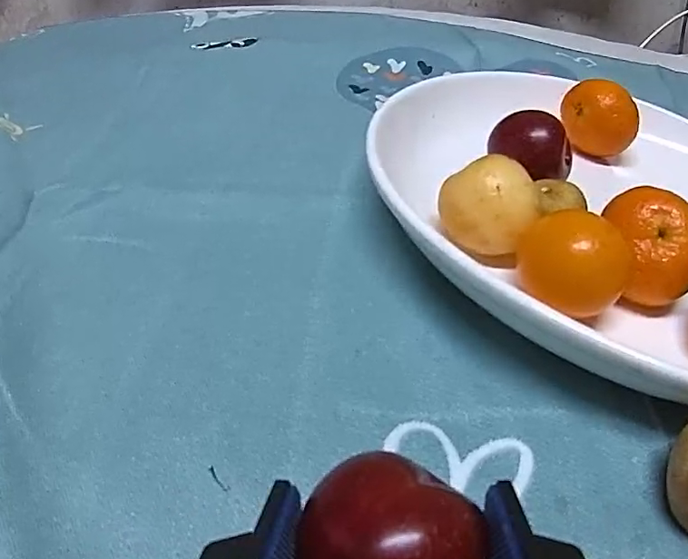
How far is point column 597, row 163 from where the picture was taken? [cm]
28.5 cm

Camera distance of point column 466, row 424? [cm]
15.4 cm

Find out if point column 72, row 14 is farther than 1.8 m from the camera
No

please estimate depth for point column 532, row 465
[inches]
5.7 in

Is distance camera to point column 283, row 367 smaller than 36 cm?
Yes

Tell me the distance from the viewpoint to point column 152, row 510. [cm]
12.8 cm

